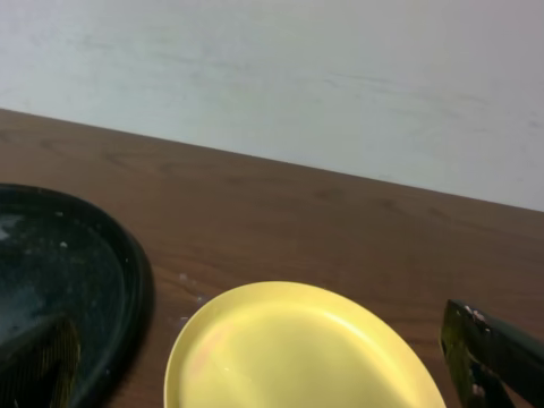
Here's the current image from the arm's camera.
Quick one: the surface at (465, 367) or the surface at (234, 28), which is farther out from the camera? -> The surface at (234, 28)
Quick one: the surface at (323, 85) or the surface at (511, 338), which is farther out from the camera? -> The surface at (323, 85)
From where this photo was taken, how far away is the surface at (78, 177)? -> 0.482 m
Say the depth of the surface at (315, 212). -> 0.494 m
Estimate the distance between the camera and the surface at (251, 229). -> 0.436 m
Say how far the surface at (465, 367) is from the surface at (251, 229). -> 0.355 m
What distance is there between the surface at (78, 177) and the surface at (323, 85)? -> 0.376 m
